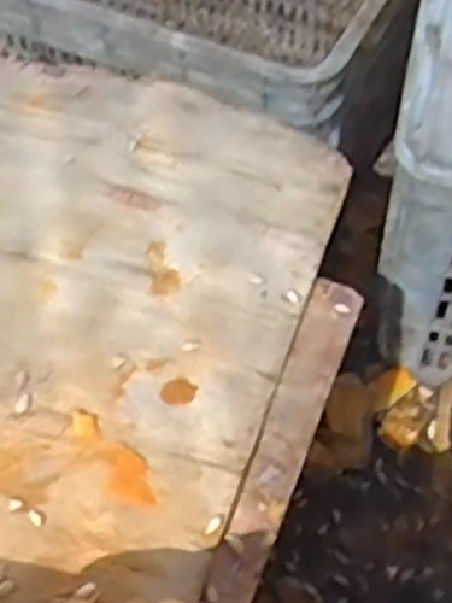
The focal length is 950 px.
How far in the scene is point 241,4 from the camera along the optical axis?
51.87 inches

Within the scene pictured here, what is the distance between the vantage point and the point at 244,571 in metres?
0.56

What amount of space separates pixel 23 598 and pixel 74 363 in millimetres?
167

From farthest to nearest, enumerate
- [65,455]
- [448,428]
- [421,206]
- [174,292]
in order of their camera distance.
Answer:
[448,428] > [421,206] > [174,292] > [65,455]

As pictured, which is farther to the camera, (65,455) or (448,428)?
(448,428)

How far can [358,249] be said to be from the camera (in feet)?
3.50

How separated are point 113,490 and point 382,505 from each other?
0.40m

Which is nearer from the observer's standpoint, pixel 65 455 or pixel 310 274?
pixel 65 455

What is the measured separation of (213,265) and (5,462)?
8.26 inches

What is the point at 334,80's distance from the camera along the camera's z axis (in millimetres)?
887

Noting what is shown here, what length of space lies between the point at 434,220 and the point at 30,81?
0.36m

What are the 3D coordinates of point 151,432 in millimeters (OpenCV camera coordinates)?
(-48, 85, 609)

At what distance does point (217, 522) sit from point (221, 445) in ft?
0.18

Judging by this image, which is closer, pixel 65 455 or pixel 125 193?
pixel 65 455

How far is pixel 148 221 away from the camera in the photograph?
2.329ft

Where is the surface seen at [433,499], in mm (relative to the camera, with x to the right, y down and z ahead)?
(201, 191, 902)

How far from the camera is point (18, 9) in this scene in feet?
3.18

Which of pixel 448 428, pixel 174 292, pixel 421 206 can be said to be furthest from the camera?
pixel 448 428

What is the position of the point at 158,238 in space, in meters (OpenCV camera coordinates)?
(-0.049, -0.045, 0.702)

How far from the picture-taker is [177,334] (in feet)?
2.13

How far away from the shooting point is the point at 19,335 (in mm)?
649

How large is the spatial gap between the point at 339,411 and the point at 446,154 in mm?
305

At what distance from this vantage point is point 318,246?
0.71 m
